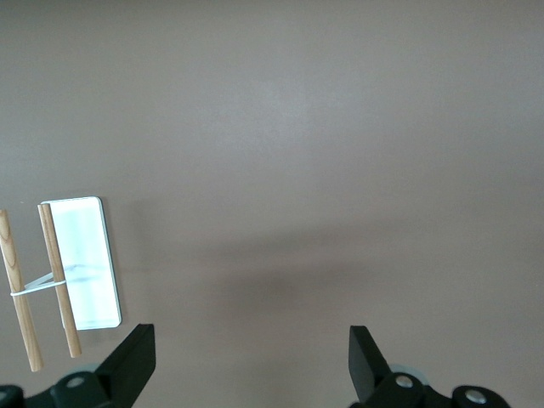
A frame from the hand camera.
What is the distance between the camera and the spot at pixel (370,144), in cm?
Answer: 54.3 cm
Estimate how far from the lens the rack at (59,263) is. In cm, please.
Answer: 48.8 cm
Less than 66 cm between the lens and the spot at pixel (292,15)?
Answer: yep
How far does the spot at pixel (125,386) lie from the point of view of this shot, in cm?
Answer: 12.1 cm
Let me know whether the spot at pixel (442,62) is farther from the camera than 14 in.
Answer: yep
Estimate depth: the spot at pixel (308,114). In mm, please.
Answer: 540 mm
